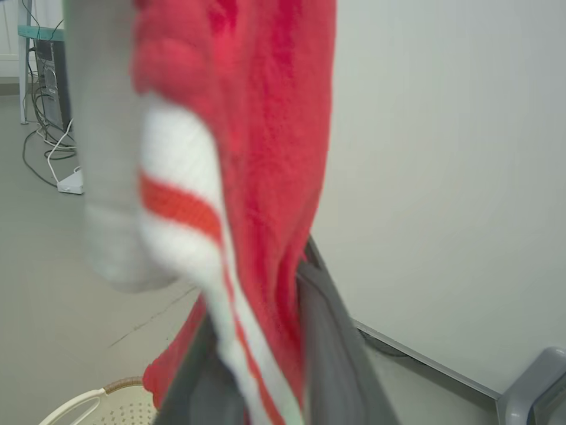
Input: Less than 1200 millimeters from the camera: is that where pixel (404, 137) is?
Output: Yes.
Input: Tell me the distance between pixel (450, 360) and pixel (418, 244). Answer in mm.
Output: About 278 millimeters.
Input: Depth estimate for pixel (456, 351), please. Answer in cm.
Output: About 60.0 centimeters.
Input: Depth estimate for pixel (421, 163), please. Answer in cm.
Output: About 50.9 centimeters.
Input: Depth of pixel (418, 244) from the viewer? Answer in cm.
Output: About 56.0 centimeters.
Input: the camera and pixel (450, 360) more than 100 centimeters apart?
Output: No.
